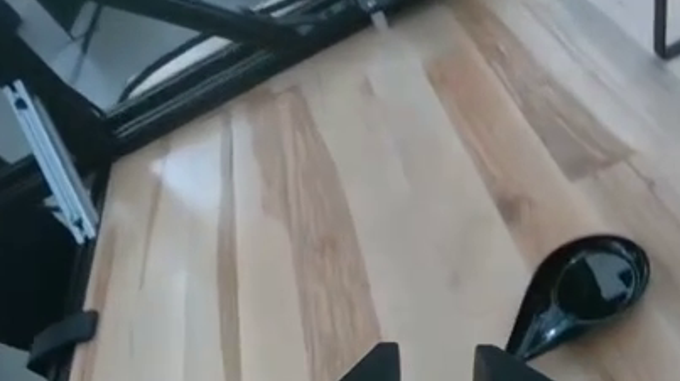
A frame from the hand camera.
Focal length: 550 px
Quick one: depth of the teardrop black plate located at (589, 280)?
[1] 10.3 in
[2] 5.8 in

1

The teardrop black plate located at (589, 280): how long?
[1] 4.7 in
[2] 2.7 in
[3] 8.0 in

2

